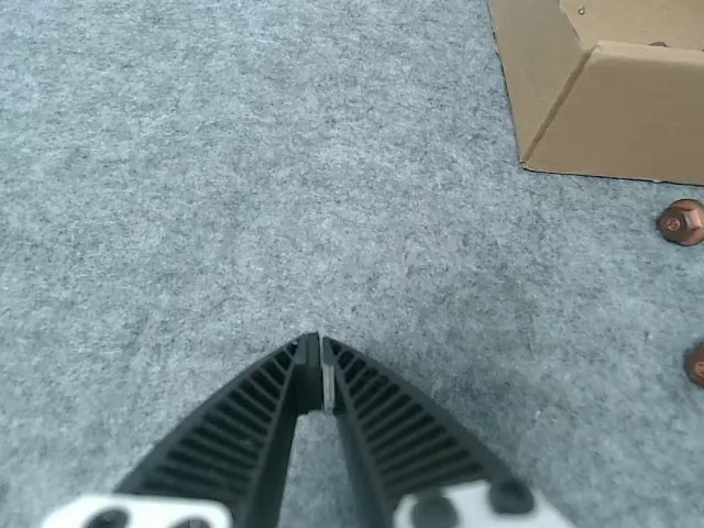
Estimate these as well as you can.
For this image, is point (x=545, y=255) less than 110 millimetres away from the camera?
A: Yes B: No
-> B
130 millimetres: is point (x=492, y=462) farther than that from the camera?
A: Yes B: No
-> B
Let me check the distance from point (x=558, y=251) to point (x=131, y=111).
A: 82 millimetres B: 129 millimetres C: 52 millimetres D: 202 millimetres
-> D
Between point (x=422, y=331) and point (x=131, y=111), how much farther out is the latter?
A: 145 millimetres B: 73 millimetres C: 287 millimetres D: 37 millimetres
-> D
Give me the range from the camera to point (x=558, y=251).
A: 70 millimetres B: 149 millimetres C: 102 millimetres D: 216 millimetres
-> D
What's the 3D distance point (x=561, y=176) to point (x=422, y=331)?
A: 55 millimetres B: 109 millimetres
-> B
